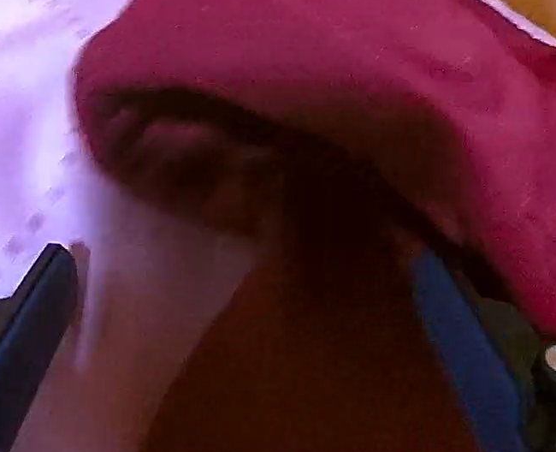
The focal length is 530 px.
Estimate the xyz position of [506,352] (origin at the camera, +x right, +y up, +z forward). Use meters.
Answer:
(0.039, -0.023, 0.084)

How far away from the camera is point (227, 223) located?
146mm

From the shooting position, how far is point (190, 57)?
4.68 inches

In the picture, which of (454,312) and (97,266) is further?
(97,266)

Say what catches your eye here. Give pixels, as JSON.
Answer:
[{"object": "dark red garment", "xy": [329, 25]}]

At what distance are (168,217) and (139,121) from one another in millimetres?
29

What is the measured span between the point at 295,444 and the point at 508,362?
62mm

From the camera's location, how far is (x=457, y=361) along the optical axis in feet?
0.324

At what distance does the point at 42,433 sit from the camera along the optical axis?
0.334ft

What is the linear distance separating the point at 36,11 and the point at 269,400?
0.141 metres

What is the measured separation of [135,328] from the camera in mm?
122

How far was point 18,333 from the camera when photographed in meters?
0.084

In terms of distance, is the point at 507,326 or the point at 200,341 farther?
the point at 200,341

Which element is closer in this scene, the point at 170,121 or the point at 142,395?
the point at 142,395

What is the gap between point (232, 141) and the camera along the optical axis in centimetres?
15.3

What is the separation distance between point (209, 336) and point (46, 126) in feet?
0.235

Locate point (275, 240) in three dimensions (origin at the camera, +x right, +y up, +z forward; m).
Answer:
(-0.001, -0.004, 0.147)

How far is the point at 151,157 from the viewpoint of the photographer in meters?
0.143
